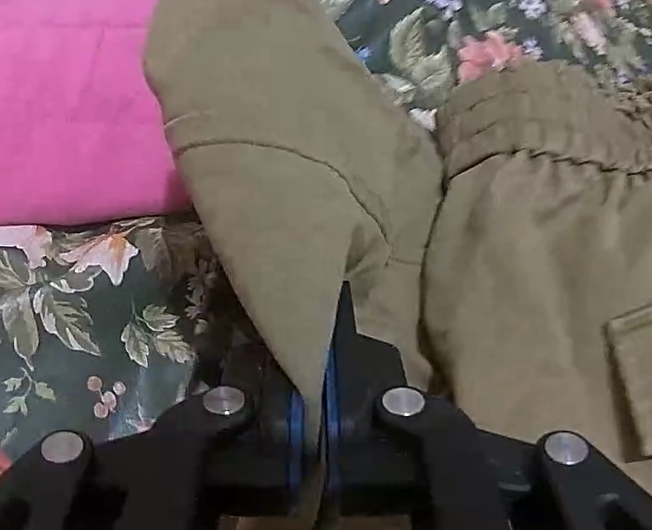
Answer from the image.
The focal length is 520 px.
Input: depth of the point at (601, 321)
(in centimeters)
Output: Approx. 14.9 centimeters
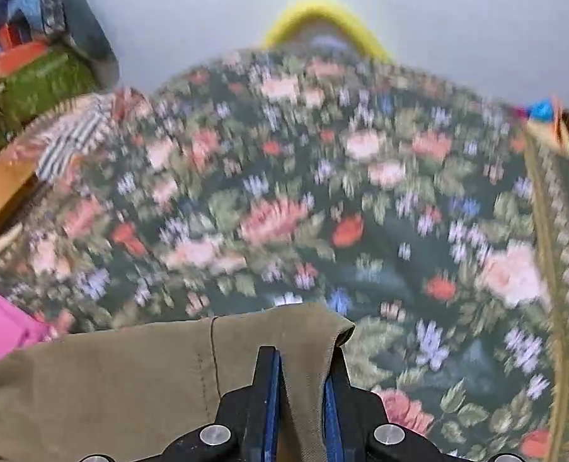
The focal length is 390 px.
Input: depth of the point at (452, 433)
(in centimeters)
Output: Approx. 19.5 centimeters
